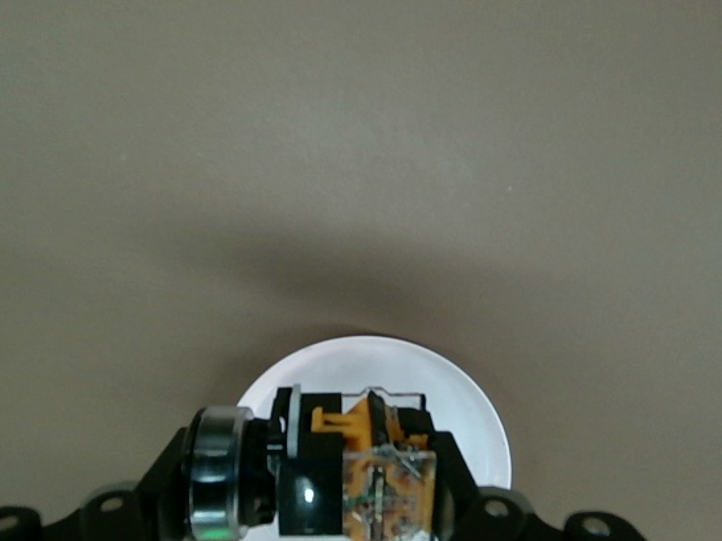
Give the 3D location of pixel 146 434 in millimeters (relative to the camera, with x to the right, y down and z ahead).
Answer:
(-144, 110, 339)

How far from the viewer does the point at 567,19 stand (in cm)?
30.6

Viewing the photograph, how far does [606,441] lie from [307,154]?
0.270 meters

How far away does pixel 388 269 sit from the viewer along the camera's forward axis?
326mm

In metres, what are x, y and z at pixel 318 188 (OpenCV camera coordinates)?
(-0.027, -0.051, 0.319)

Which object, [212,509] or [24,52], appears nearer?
[212,509]

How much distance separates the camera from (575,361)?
333 mm

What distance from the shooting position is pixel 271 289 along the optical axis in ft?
1.074

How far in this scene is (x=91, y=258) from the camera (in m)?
0.324

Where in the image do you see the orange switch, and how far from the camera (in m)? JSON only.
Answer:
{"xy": [370, 483], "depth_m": 0.128}

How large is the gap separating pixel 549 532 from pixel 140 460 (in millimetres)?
306

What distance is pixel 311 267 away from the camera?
0.326 m

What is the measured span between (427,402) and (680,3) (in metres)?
0.289

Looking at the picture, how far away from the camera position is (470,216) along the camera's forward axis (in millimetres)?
321

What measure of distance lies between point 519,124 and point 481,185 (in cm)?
4.3

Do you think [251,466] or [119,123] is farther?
[119,123]

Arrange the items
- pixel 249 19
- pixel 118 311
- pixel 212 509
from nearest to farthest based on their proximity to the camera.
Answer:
pixel 212 509
pixel 249 19
pixel 118 311

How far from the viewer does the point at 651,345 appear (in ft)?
1.087
